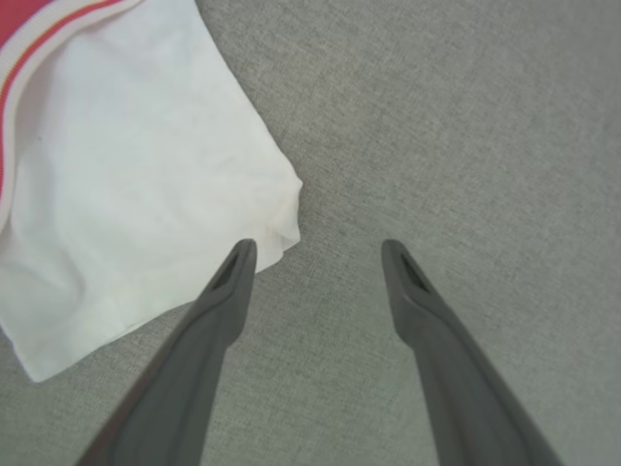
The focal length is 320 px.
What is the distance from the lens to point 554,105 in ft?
0.55

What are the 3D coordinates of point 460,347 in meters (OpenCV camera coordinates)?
(0.033, 0.025, 0.068)

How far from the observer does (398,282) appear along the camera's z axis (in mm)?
89

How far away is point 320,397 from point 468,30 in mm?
199

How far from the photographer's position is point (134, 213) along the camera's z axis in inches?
5.10

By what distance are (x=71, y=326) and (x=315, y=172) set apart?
12.4 centimetres

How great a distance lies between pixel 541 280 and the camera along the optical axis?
17.3 centimetres

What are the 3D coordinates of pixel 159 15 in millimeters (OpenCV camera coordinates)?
(-63, -90, 127)

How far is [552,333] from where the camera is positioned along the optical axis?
17.8 cm

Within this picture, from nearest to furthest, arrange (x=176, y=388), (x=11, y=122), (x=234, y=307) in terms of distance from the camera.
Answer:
(x=176, y=388)
(x=234, y=307)
(x=11, y=122)

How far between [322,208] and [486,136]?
0.09 m

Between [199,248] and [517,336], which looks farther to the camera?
[517,336]

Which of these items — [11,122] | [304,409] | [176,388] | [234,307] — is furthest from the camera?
[304,409]

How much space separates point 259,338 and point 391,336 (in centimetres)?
6.6

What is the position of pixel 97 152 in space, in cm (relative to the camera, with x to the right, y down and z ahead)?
(-8.5, -3.2, 12.5)

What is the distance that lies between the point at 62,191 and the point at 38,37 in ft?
0.19

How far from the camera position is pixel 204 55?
132mm

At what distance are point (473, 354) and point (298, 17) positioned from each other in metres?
0.15

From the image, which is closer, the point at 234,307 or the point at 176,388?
the point at 176,388

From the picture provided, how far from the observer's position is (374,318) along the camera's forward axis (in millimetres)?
157

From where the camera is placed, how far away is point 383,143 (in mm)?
149

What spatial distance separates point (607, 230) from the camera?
0.594 feet
